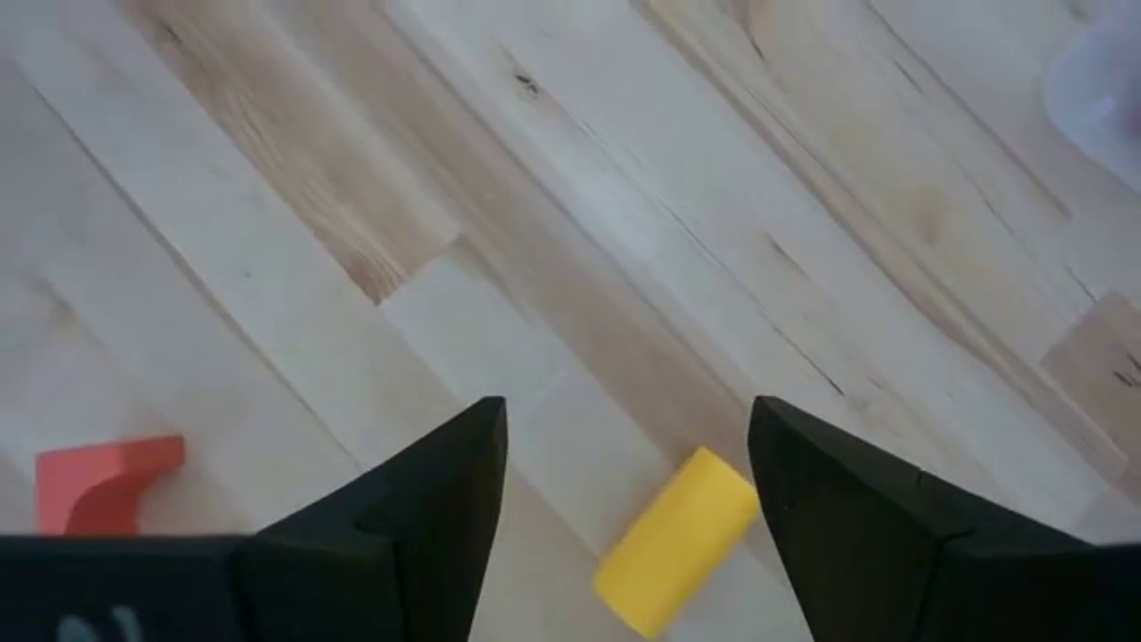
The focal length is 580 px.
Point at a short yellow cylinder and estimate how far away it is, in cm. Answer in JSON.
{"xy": [676, 543], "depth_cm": 19.2}
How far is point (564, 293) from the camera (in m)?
0.223
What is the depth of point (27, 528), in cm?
21.6
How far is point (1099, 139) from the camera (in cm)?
22.9
